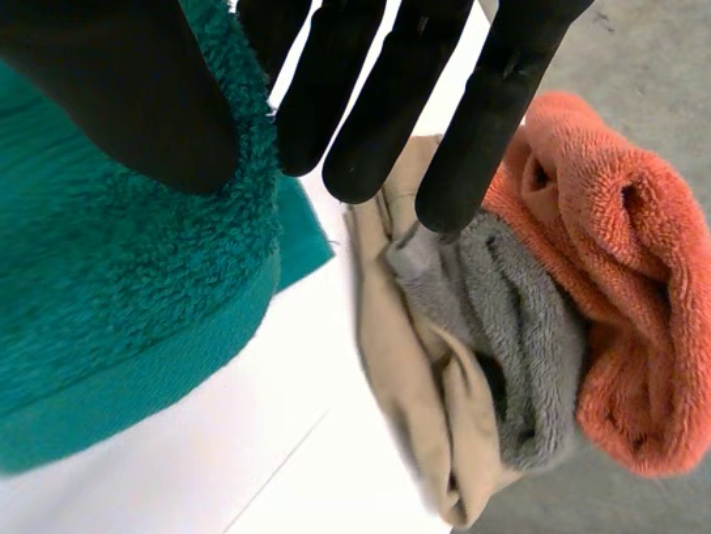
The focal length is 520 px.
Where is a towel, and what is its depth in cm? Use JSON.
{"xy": [477, 284], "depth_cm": 28.3}
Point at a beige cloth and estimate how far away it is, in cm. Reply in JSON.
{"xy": [430, 389], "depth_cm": 31.2}
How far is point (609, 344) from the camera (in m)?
0.269
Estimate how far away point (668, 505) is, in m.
0.751
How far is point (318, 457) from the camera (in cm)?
28.4
